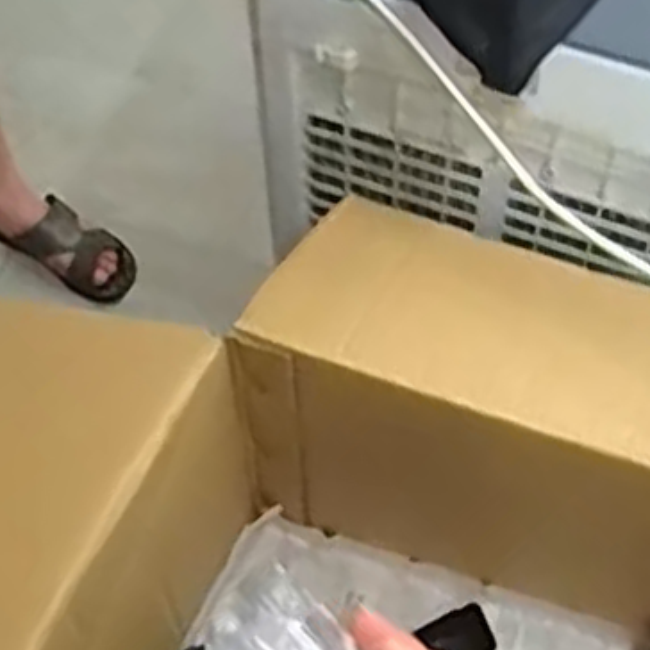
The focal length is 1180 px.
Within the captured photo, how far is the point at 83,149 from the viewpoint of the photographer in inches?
86.12

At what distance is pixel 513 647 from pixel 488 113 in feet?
1.40

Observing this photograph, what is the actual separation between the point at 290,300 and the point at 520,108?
239 mm

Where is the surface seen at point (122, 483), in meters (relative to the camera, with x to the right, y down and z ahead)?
(-0.124, 0.097, 0.715)

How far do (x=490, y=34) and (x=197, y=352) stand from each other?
0.963 ft

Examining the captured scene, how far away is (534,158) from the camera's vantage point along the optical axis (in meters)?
0.93

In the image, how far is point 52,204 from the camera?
2007 mm

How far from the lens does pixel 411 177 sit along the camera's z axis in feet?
3.37

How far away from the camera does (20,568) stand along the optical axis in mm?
679

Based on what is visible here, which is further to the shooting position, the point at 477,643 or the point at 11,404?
the point at 477,643

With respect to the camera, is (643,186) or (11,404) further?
(643,186)

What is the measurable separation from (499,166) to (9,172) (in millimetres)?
1150

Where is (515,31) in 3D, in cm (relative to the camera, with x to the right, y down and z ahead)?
(12.7, -19.4, 79.6)

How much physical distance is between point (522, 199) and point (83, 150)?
1362 millimetres

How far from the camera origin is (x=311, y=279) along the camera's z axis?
0.83m

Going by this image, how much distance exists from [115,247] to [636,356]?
135.3 centimetres

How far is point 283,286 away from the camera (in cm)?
82.8

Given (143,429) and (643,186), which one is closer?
(143,429)

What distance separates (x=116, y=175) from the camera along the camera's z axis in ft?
7.16

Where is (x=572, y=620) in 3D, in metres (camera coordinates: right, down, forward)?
(0.205, 0.245, 0.959)

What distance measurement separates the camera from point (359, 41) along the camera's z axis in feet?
2.99
